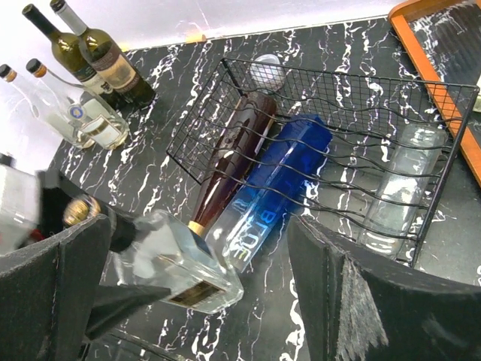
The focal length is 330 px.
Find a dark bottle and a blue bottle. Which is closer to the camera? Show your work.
Dark bottle: at (101, 52), depth ≈ 67.5 cm
Blue bottle: at (258, 208), depth ≈ 50.9 cm
Comparison: 50.9 < 67.5
Closer: blue bottle
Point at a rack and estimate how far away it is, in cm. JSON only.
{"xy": [367, 105], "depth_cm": 57.8}
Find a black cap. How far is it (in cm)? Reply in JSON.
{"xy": [4, 69], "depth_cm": 65.5}
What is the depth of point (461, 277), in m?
0.42
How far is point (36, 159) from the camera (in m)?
0.88
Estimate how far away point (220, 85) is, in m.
0.75
